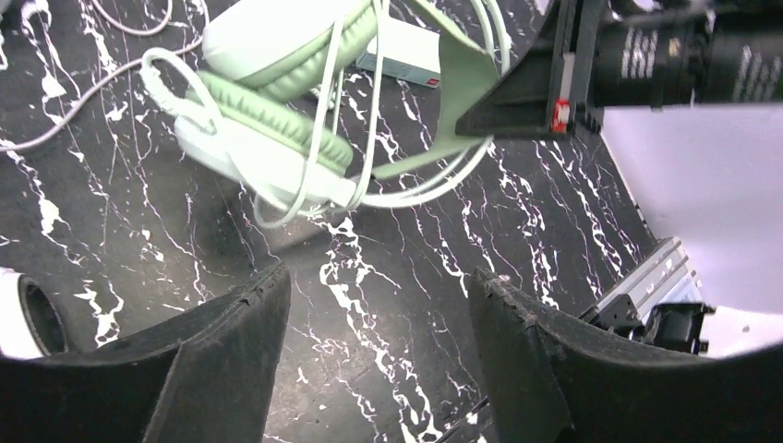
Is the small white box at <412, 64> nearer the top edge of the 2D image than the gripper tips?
Yep

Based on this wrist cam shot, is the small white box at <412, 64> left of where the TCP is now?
Nope

